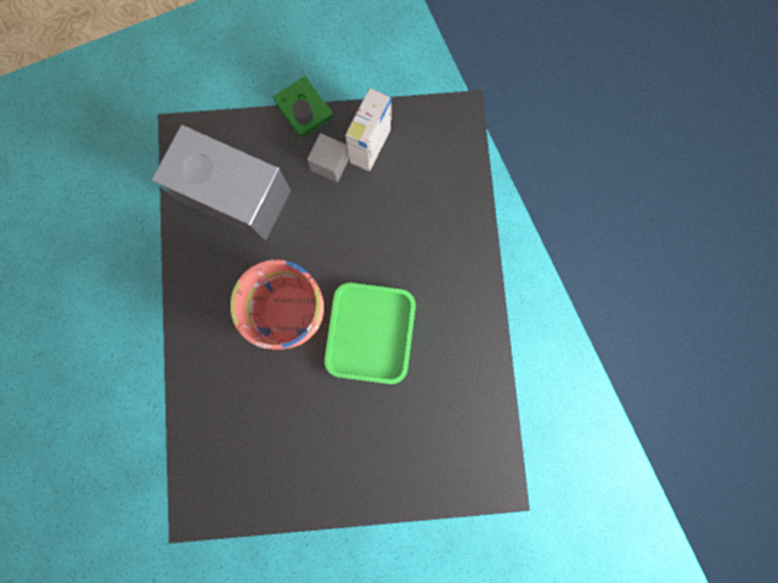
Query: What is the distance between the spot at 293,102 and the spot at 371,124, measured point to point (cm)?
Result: 14.2
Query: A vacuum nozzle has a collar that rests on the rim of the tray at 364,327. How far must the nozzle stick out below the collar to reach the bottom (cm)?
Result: 1.2
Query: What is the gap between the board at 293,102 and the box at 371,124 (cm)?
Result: 4.7
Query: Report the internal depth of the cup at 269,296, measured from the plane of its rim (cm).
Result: 8.5
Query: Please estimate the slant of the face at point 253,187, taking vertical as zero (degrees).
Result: 90
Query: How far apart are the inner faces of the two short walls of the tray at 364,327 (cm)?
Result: 10.5
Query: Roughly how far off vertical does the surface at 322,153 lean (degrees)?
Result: 90
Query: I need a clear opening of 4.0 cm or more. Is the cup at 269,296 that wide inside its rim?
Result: Yes
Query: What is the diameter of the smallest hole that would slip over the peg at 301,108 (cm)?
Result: 2.3
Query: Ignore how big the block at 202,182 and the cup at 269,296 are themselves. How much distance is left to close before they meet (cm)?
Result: 5.0
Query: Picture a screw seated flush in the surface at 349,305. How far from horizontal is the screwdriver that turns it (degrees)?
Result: 90
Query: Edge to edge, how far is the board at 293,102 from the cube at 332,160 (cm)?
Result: 2.5
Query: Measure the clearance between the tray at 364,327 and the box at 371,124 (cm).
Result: 15.1
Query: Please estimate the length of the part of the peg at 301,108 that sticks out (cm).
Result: 2.2
